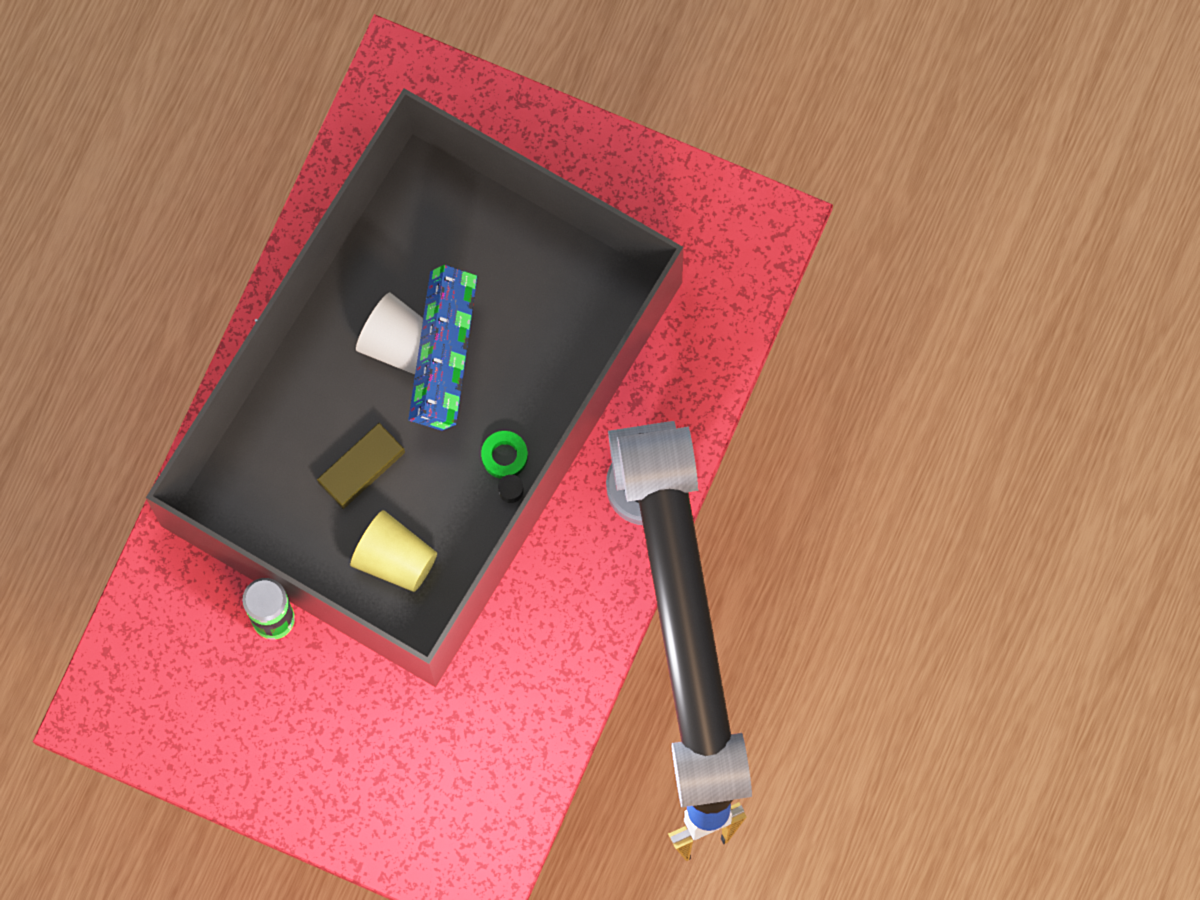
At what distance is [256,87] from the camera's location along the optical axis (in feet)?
19.989

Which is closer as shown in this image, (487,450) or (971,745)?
(487,450)

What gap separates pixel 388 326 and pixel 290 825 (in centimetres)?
62.6

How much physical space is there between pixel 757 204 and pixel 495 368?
39.3cm

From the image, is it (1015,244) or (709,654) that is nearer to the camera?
(709,654)

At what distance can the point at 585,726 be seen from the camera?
17.246 feet

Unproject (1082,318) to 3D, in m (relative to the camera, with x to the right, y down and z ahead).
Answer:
(0.678, -0.185, 6.006)

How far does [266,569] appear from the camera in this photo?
16.856 feet

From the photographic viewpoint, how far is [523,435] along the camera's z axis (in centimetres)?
533.6

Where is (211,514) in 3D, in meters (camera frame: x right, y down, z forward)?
(-0.484, 0.080, 5.317)

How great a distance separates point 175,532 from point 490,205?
57.6 centimetres

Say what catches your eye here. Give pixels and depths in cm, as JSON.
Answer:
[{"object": "cylinder", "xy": [510, 488], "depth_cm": 529.5}, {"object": "cup", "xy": [393, 553], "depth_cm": 522.9}]

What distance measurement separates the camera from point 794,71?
6.091m

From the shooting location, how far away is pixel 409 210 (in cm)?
540.2

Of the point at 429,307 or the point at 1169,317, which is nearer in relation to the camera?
the point at 429,307

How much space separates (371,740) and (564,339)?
1.837 ft

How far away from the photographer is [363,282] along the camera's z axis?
5381 millimetres

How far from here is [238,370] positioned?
5222mm
